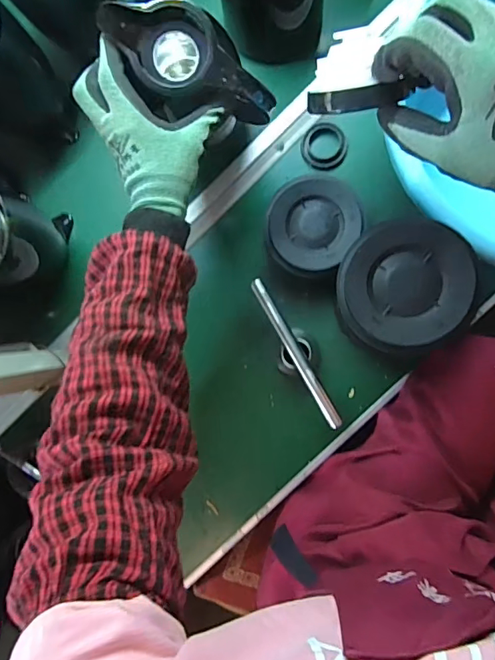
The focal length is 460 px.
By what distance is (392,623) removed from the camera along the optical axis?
0.29m

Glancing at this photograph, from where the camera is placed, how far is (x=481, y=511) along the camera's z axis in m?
0.56

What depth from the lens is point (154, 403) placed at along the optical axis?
0.37 meters

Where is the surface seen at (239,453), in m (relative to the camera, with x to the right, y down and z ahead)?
(-0.011, 0.172, 0.647)

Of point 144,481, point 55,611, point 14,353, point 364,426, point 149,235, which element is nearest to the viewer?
point 55,611

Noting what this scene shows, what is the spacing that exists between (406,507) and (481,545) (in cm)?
8.0

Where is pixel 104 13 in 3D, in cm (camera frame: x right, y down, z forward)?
(-12.5, -27.7, 40.6)

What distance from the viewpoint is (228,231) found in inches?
25.60

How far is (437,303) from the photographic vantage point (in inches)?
16.17

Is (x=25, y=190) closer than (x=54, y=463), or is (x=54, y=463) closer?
(x=54, y=463)

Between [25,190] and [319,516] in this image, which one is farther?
[25,190]

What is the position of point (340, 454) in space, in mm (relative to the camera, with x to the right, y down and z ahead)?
(124, 165, 616)

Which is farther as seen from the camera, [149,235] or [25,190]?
[25,190]

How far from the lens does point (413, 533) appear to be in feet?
1.63

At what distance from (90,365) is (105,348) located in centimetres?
1.7

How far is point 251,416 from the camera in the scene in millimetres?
645

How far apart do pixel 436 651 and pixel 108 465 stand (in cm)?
23.0

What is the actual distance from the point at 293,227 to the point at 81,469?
37.4 centimetres

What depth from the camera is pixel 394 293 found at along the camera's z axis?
1.391ft

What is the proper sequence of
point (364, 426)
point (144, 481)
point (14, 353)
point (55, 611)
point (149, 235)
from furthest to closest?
1. point (364, 426)
2. point (14, 353)
3. point (149, 235)
4. point (144, 481)
5. point (55, 611)

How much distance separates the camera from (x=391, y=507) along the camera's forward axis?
525 mm

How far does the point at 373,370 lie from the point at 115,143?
1.367 feet

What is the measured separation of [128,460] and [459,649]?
0.23 meters
